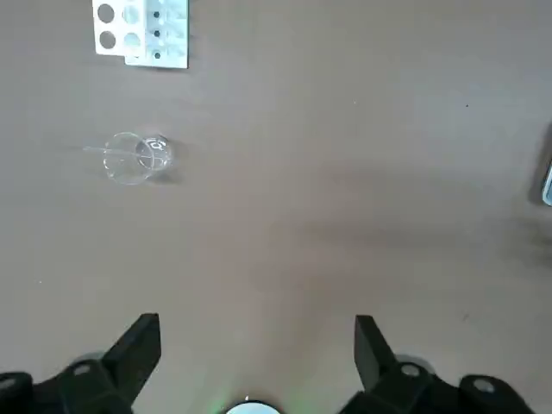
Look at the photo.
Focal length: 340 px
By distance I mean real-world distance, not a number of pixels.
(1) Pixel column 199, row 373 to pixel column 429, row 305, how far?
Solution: Approx. 489 millimeters
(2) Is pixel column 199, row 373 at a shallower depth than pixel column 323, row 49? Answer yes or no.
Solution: No
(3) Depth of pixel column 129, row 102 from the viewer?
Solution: Approx. 568 millimeters
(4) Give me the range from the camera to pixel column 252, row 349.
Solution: Approx. 680 millimeters
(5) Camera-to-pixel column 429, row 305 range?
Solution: Approx. 643 millimeters
